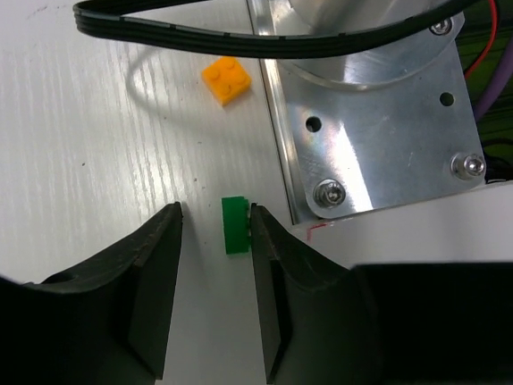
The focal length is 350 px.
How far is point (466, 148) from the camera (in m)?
0.145
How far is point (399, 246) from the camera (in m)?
0.149
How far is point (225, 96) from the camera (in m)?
0.152
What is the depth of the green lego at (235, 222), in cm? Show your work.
Physical size ≈ 2.4 cm
Edge pixels: (235, 196), (236, 253)
Size in the image = √((236 − 235)² + (253 − 196)²) = 57 px
Depth = focal length × physical size / size in the image = 350 × 2.4 / 57 = 14.7 cm
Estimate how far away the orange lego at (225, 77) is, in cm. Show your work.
Physical size ≈ 1.7 cm
Edge pixels: (214, 62), (238, 94)
Size in the image = √((238 − 214)² + (94 − 62)²) = 40 px
Depth = focal length × physical size / size in the image = 350 × 1.7 / 40 = 14.9 cm
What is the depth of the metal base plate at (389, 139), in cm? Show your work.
Physical size ≈ 8.1 cm
Edge pixels: (278, 143), (469, 106)
Size in the image = √((469 − 278)² + (143 − 106)²) = 195 px
Depth = focal length × physical size / size in the image = 350 × 8.1 / 195 = 14.5 cm
